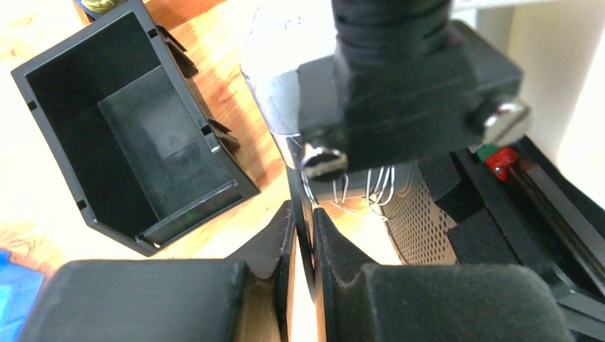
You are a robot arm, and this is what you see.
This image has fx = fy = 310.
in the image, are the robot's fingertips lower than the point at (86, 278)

no

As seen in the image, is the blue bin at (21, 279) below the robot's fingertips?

yes

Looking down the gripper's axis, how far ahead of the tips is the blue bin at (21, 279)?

2.2 centimeters

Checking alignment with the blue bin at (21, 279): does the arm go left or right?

left

